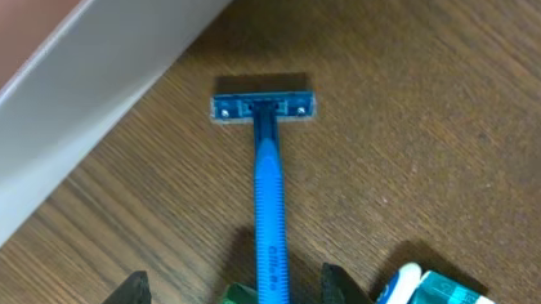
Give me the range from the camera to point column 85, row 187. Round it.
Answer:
0.17 m.
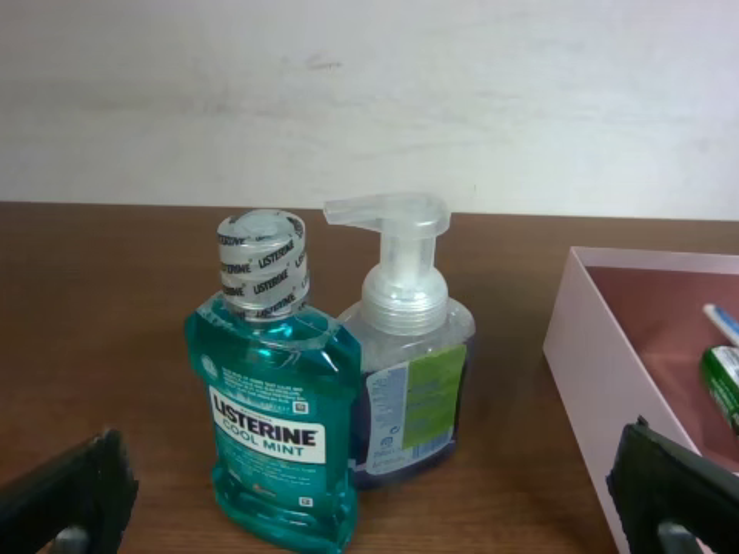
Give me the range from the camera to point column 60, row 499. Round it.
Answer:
0.07 m.
